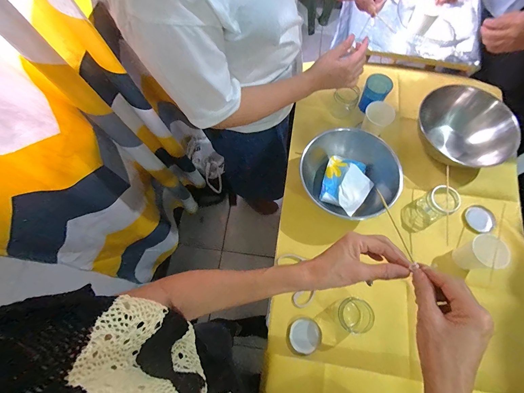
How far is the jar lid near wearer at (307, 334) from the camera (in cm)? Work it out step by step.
Endpoints: (304, 317), (304, 355)
Physical size ≈ 8.4 cm
Apparent size = 355 - 317 = 38 px
Focal length ≈ 270 px
Depth = focal length · physical size / apparent size = 270 · 8.4 / 38 = 59.7 cm
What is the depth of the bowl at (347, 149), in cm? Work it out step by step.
Endpoints: (299, 173), (402, 173)
Physical size ≈ 26.0 cm
Apparent size = 402 - 299 = 103 px
Depth = focal length · physical size / apparent size = 270 · 26.0 / 103 = 68.2 cm
